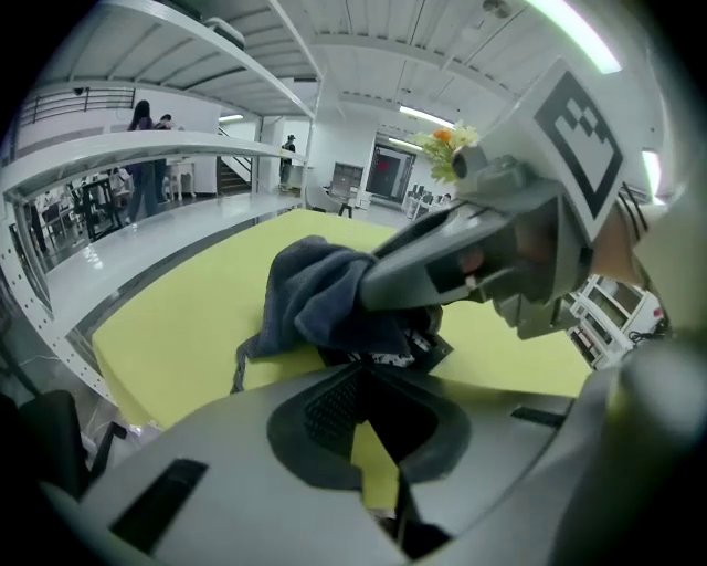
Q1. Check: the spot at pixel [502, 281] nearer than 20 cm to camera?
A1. yes

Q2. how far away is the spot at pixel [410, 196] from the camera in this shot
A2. approx. 519.2 cm

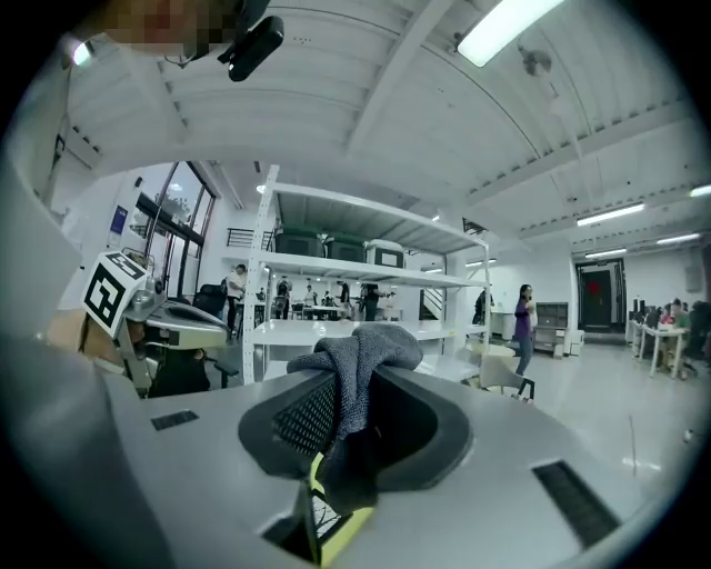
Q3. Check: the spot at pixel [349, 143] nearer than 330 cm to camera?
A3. yes

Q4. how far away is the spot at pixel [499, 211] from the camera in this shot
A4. approx. 228.9 cm

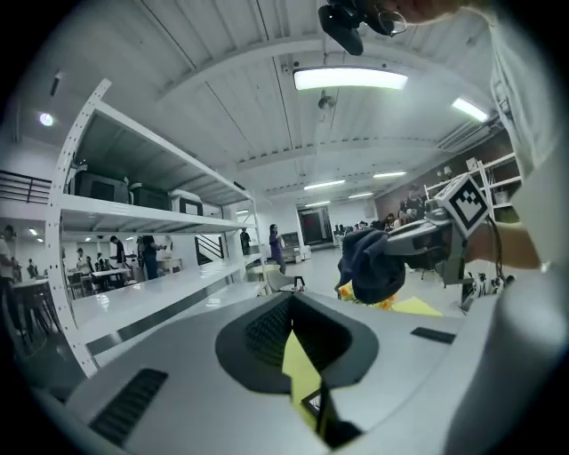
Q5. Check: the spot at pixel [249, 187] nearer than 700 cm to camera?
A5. yes

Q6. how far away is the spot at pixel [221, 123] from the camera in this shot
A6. approx. 150.0 cm

